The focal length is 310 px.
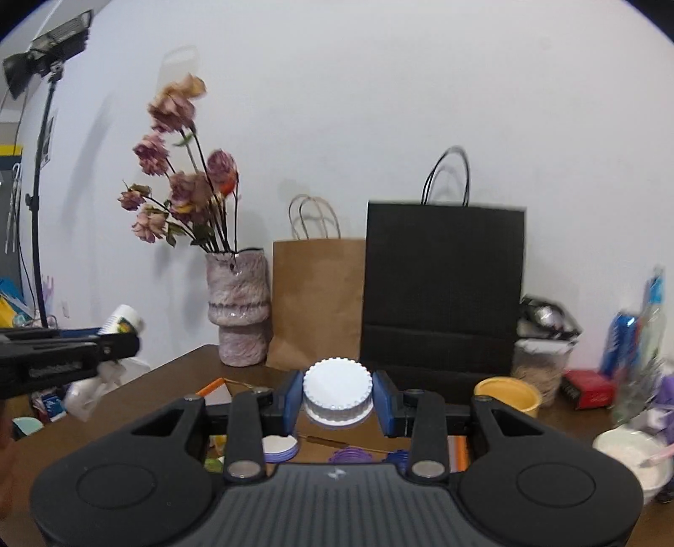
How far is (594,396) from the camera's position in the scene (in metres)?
0.400

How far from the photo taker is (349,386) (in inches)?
5.67

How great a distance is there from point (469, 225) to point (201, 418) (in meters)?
0.449

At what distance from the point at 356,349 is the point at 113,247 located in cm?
94.8

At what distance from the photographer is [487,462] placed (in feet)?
0.178

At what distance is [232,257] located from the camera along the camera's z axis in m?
0.574

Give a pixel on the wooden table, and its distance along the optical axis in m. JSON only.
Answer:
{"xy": [181, 370], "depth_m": 0.603}

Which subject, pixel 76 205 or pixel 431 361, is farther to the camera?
pixel 76 205

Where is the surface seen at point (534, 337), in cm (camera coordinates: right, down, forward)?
(31.2, 5.4, 42.8)

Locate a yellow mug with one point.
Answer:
(508, 396)

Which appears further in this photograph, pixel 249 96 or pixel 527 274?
pixel 249 96

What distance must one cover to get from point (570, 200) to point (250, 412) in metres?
0.624

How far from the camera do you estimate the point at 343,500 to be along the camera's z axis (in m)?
0.048

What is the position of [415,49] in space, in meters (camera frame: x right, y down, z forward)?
(0.158, -0.518, 0.470)

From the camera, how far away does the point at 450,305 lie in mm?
463

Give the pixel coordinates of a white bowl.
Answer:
(632, 461)

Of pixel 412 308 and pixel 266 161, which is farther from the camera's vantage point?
pixel 266 161

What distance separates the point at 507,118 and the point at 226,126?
634mm

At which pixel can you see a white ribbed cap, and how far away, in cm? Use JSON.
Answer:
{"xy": [338, 391], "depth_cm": 14.2}

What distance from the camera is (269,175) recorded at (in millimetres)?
642

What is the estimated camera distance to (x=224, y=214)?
0.614m
